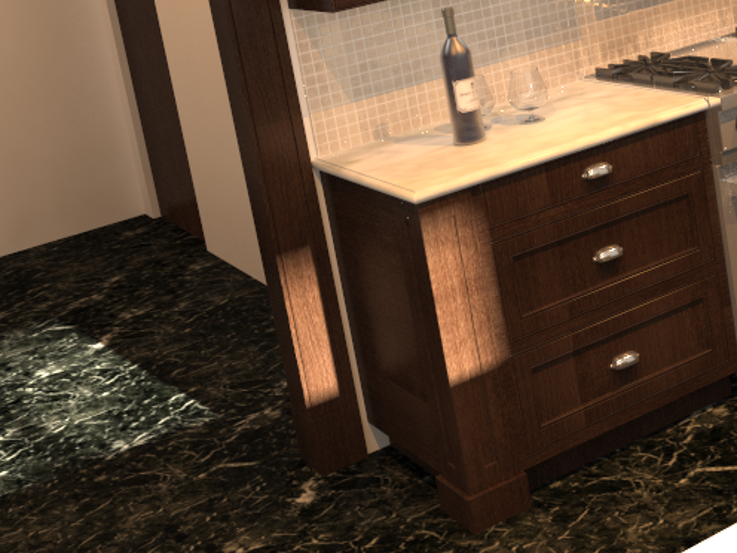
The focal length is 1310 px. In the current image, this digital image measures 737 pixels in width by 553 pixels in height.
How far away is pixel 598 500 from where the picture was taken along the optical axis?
351 cm

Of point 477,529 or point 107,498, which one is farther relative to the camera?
point 107,498

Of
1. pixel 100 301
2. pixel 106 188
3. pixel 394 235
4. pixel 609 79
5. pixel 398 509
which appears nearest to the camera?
pixel 394 235

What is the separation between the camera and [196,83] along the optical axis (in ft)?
19.0

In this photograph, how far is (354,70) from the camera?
3737 millimetres

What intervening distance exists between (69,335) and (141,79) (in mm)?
1652

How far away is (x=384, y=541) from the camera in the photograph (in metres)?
3.55

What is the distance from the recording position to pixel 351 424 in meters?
3.97

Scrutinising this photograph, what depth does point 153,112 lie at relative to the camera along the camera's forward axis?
670 centimetres

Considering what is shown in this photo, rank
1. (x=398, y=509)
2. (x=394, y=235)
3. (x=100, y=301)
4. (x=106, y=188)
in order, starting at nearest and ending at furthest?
(x=394, y=235)
(x=398, y=509)
(x=100, y=301)
(x=106, y=188)

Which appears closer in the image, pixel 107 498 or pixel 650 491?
pixel 650 491

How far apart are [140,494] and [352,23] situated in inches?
60.0

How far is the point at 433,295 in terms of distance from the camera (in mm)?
3297

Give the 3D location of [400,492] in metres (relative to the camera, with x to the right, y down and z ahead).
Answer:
(0.09, 0.58, 3.77)

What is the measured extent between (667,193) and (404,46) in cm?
88

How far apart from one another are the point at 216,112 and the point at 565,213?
8.41 feet

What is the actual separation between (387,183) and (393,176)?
2.0 inches

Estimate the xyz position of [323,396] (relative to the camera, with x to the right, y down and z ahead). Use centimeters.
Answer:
(-12, 33, 392)

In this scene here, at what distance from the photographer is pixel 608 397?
3.61 m

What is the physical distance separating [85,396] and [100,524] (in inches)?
40.2

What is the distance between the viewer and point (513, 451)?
350 cm

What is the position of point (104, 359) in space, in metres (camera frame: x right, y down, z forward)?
(-0.99, 0.30, 5.25)
